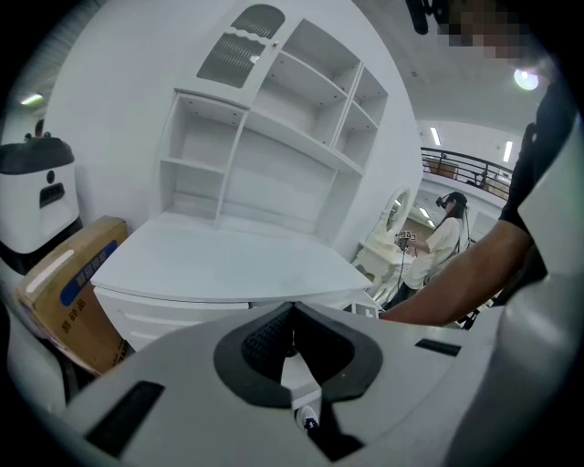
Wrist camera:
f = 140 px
sensor-to-point at (357, 234) distance ... 1.339 m.
the point at (171, 232) observed depth ... 0.403 m.
the point at (286, 226) camera depth ... 0.952 m.
